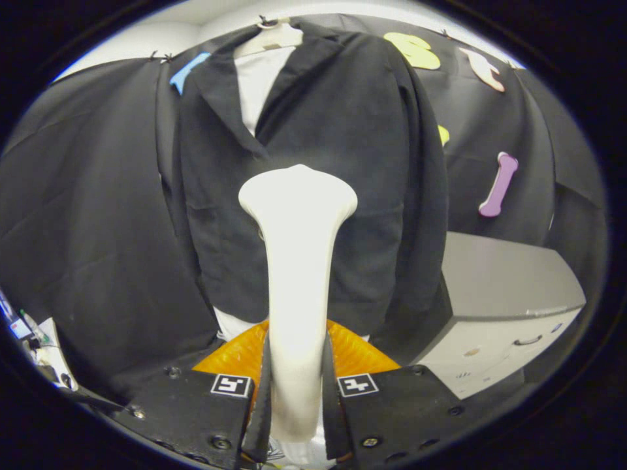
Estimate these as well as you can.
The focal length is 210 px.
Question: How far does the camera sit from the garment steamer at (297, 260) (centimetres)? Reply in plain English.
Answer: The estimated depth of the garment steamer at (297, 260) from the camera is 12.8 cm.

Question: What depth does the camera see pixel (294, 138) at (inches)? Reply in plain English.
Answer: In this image, the depth of pixel (294, 138) is roughly 9.4 in.

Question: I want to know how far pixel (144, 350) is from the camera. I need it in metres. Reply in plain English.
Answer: The camera sees pixel (144, 350) at a depth of 0.712 m.

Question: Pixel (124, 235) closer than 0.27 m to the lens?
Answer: no

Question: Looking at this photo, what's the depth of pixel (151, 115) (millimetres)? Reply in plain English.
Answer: From the lens, pixel (151, 115) is about 564 mm away.

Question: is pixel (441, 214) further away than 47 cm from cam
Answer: no

